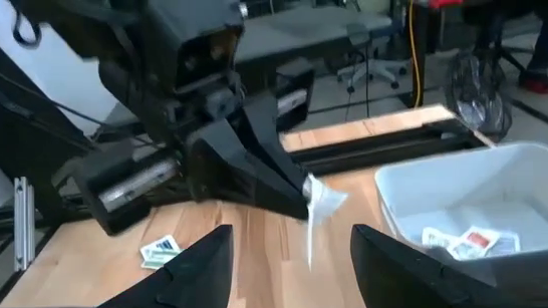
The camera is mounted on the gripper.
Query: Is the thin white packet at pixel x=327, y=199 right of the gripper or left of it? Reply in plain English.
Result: The thin white packet at pixel x=327, y=199 lies to the gripper's right.
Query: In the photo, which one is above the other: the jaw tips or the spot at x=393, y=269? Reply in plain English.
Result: In the photo, the jaw tips are above the spot at x=393, y=269.
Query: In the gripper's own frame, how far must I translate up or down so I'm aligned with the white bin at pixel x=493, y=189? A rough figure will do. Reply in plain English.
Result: For the arm to point straight at the white bin at pixel x=493, y=189, its up/down shift in the end effector's frame is 0.10 m down.
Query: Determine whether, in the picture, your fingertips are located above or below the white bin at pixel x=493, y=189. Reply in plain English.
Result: In the picture, the fingertips are below the white bin at pixel x=493, y=189.
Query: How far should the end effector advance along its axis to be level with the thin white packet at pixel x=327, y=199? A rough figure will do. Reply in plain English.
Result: For the fingertips to be even with the thin white packet at pixel x=327, y=199, the arm must advance 0.07 m.
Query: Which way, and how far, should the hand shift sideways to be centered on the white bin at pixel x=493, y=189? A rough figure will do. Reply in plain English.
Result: The horizontal offset in the image from the tool tip to the white bin at pixel x=493, y=189 is 0.27 m to the right.
